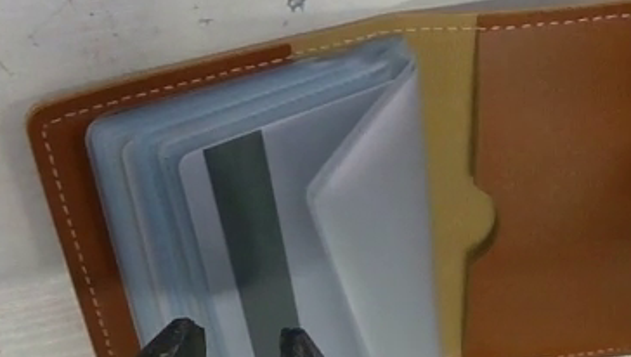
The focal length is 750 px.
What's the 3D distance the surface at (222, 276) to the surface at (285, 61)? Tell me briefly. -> approx 4.8 cm
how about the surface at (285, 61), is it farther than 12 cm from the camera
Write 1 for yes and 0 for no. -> 1
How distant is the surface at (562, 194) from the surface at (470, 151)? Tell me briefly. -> My estimate is 2.8 cm.
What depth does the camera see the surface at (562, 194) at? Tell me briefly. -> The camera is 18.8 cm from the surface at (562, 194).
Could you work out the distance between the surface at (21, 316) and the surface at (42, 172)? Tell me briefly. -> 3.8 cm
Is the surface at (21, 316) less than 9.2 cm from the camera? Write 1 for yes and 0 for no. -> 0
